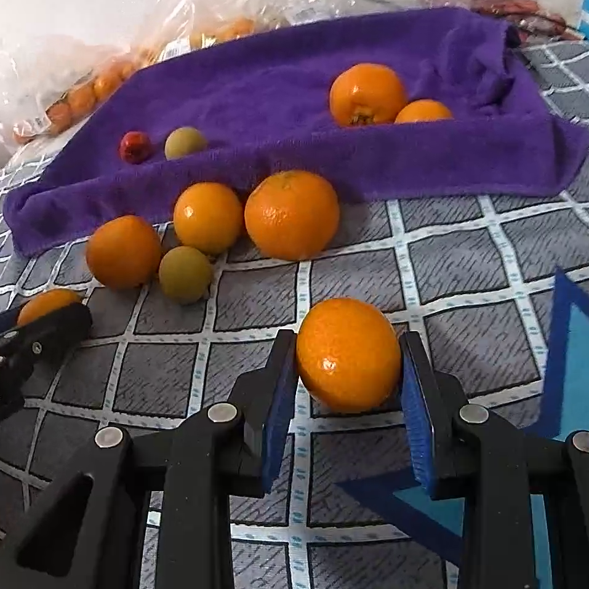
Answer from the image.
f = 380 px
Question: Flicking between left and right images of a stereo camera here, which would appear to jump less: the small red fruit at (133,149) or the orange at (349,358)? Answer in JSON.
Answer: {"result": "the small red fruit"}

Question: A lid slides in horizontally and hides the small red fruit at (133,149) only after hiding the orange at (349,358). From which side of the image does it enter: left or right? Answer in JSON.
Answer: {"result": "right"}

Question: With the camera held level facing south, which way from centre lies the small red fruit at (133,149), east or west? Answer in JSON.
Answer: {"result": "east"}

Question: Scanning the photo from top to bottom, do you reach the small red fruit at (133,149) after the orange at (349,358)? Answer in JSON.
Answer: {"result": "no"}

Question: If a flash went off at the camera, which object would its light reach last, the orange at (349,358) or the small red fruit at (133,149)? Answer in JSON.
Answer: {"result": "the small red fruit"}

